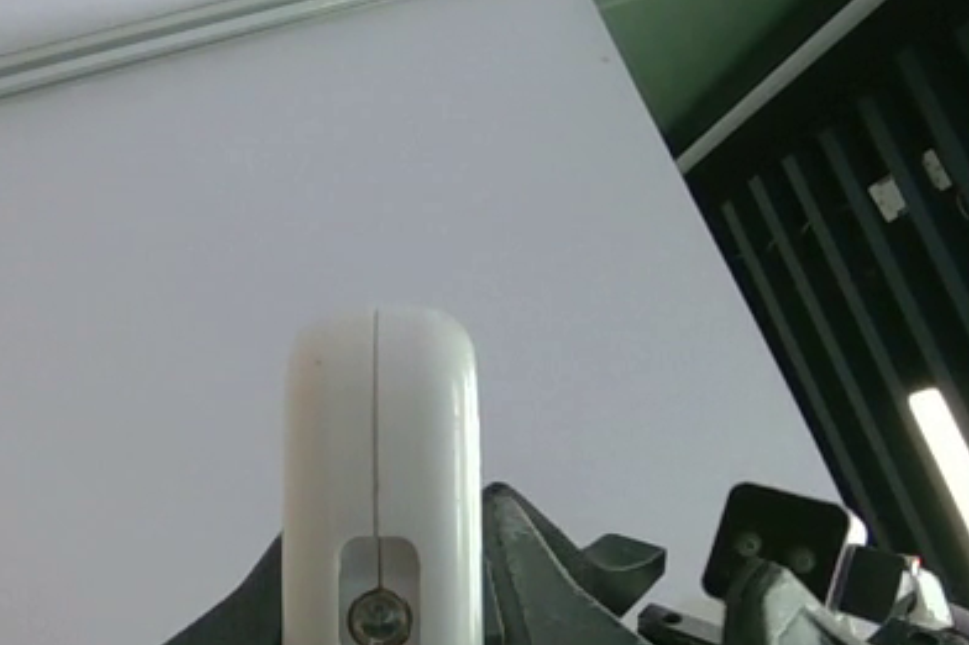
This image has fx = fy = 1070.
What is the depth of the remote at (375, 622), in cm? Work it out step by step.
Real size ≈ 1.6 cm
Edge pixels: (283, 622), (480, 622)
Size in pixels = 480 - 283 = 197 px
Distance from the camera = focal length × real size / size in pixels = 1070 × 1.6 / 197 = 8.7 cm
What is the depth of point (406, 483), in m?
0.088
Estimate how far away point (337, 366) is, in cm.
9.0
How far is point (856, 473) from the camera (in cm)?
272.0
